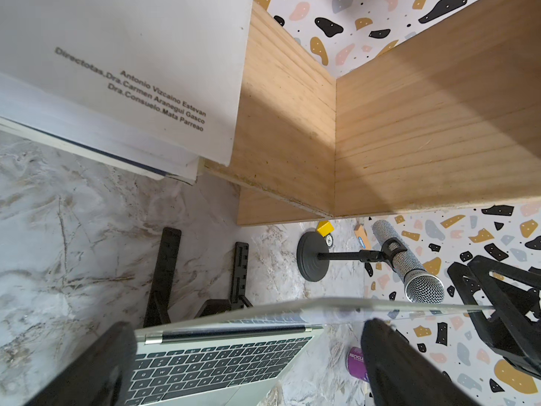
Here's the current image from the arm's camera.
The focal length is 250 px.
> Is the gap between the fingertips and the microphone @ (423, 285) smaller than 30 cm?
No
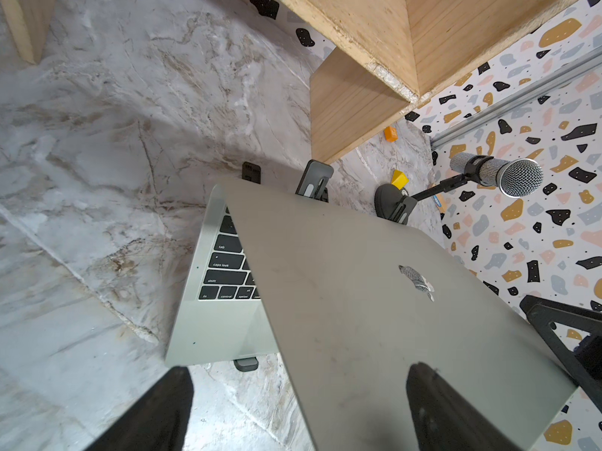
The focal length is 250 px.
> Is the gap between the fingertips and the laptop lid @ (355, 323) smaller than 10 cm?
Yes
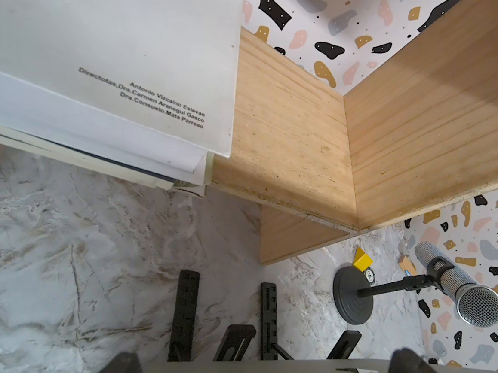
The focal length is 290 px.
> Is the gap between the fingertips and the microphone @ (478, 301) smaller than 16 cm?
No
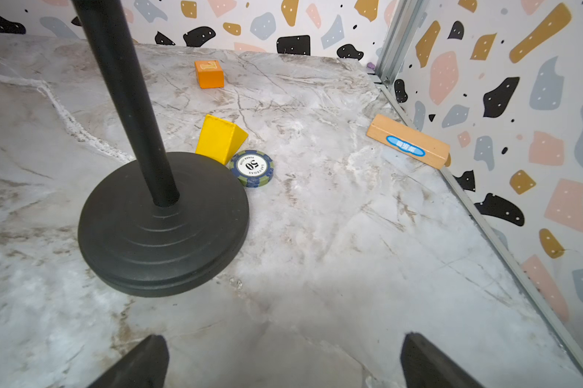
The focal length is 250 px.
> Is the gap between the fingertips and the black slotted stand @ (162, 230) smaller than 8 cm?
No
